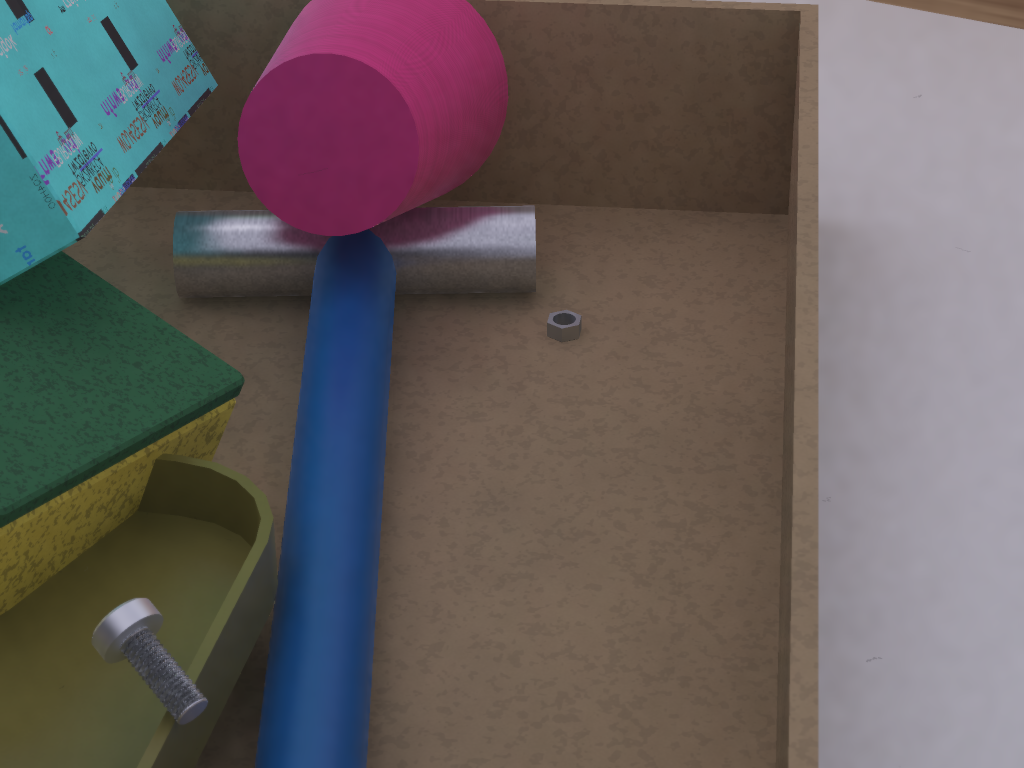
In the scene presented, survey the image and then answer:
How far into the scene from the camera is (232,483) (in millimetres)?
567

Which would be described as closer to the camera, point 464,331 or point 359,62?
point 359,62

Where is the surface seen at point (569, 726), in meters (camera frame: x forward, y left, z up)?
(0.548, -0.014, -0.081)

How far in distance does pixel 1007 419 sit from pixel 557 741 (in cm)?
19.1

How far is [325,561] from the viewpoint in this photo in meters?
0.562

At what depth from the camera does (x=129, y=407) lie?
566 millimetres

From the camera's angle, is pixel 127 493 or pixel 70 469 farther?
pixel 127 493

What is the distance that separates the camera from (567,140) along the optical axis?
0.755 metres

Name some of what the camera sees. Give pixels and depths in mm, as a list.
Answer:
- nut (564,326): 692 mm
- cup (372,111): 648 mm

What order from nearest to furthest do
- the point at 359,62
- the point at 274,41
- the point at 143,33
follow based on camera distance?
the point at 359,62
the point at 143,33
the point at 274,41

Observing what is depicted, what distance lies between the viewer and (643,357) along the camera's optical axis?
687 mm

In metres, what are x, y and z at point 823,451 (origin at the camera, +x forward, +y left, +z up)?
(0.650, -0.087, -0.019)

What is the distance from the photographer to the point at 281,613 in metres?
0.552

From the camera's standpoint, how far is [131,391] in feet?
1.876

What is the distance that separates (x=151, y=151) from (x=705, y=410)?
0.172 m

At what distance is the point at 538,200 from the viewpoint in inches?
30.23

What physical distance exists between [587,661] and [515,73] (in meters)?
0.243

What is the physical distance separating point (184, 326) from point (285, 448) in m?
0.076
